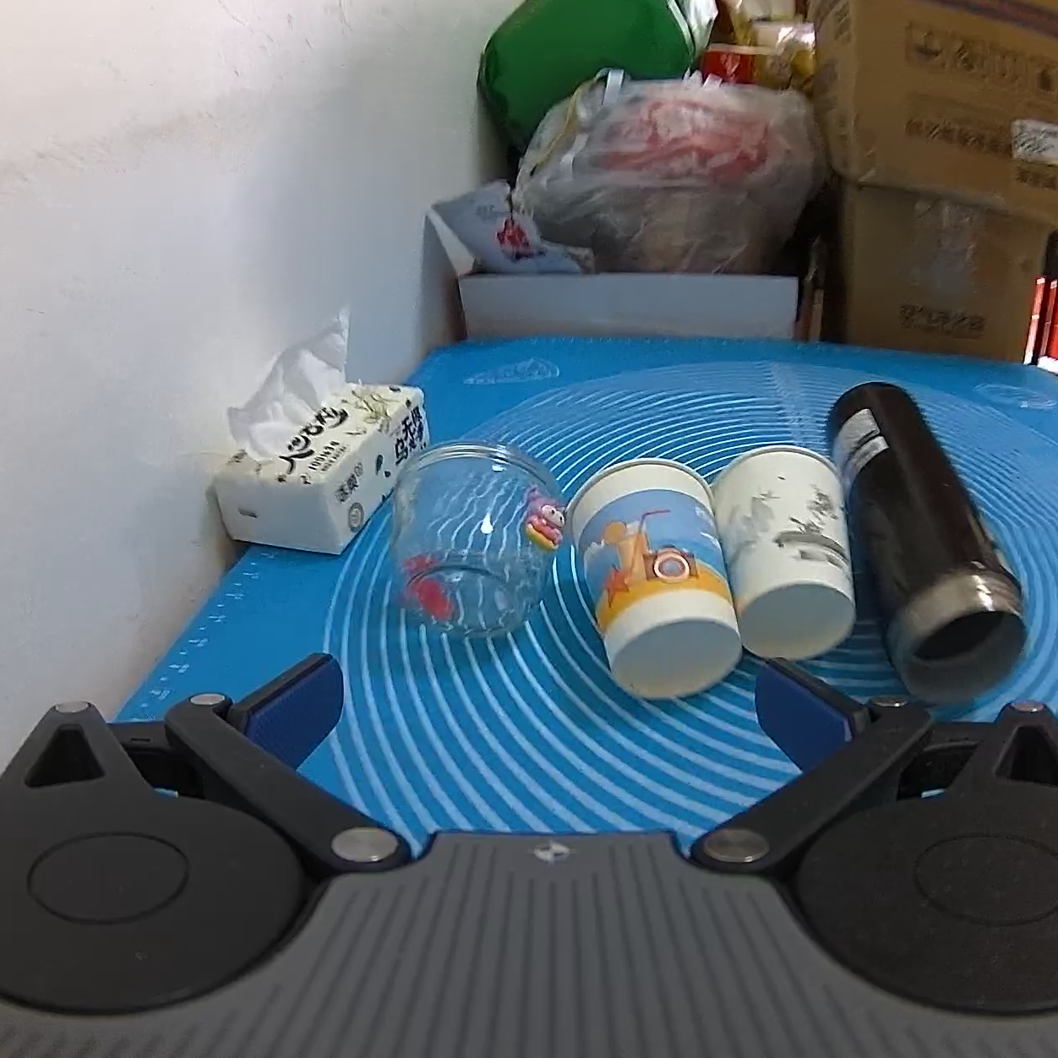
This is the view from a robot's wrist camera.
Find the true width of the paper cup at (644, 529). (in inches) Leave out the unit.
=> 2.1
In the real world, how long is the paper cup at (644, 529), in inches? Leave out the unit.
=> 4.0
